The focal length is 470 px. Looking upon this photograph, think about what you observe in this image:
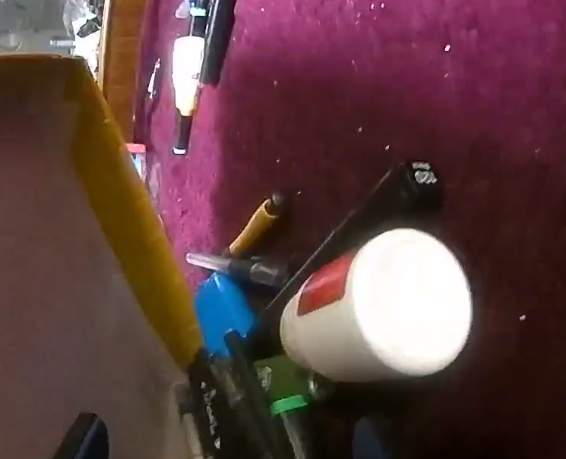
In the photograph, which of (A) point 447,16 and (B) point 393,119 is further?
(B) point 393,119

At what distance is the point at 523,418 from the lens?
0.284 ft

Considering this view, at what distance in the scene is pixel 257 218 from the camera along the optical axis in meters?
0.24

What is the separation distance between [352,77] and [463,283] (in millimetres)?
86

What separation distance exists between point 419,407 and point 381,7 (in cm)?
12.3

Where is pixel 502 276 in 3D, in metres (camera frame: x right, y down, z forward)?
(0.050, 0.009, 0.097)

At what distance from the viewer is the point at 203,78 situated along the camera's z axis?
0.33 m

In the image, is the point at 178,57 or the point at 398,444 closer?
the point at 398,444

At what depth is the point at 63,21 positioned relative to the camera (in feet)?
3.94

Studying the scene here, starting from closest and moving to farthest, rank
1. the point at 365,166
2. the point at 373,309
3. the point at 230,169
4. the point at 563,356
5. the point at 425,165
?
the point at 563,356
the point at 373,309
the point at 425,165
the point at 365,166
the point at 230,169

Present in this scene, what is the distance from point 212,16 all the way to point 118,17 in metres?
0.95

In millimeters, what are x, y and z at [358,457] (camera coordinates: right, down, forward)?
(20, 54, 103)

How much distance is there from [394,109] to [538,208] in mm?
61

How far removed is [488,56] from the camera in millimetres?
98

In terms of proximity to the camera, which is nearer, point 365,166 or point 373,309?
point 373,309

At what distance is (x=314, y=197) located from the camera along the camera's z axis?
192 mm

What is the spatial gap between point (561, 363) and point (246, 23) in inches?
10.15

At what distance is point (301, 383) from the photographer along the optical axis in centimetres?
17.7

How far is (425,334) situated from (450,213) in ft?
0.11

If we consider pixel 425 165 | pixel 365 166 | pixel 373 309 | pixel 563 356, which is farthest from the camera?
pixel 365 166

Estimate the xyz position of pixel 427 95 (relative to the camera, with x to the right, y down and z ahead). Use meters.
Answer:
(0.040, -0.038, 0.121)

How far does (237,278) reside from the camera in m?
0.28

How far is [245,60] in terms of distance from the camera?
0.906ft
